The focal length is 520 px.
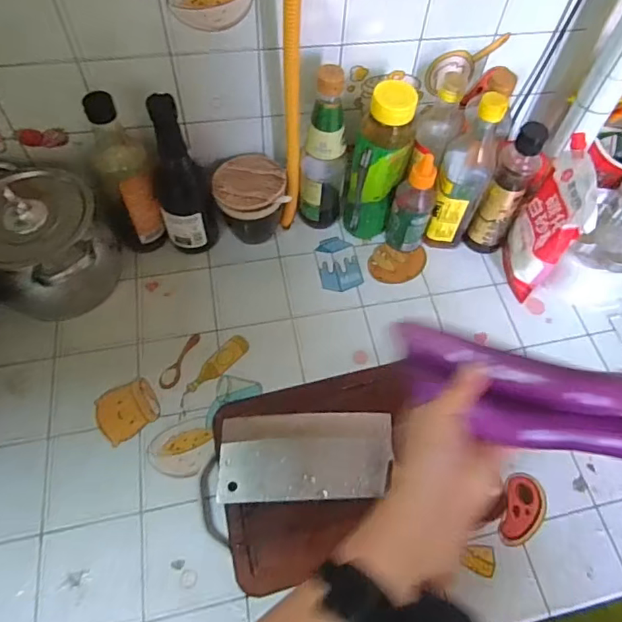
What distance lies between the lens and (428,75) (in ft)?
2.145

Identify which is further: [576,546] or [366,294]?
[366,294]

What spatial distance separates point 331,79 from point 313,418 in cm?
38.3

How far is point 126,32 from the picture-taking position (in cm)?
53.7

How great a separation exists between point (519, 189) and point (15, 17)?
600 mm

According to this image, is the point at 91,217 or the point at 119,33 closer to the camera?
the point at 119,33

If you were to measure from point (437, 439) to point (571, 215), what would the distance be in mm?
381

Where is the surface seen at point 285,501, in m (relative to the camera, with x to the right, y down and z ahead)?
(-0.024, 0.196, 0.579)

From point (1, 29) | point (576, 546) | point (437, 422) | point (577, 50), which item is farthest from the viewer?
point (577, 50)

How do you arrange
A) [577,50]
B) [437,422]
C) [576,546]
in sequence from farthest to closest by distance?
1. [577,50]
2. [576,546]
3. [437,422]

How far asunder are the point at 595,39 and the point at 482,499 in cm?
60.9

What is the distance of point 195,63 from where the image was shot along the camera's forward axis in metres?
0.581

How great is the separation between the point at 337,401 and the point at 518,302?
0.309 metres

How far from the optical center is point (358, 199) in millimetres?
703

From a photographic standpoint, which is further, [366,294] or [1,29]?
[366,294]

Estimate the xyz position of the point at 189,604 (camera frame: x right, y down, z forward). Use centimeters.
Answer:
(-11.8, 28.4, 55.8)

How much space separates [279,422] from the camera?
2.003ft

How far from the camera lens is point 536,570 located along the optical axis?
0.580 meters

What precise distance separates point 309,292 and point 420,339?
0.938 ft

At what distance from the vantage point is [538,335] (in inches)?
28.11

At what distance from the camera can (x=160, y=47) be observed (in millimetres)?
560

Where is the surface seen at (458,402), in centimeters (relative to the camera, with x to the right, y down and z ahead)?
(11.5, 6.8, 40.8)

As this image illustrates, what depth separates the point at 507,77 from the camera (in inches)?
23.88
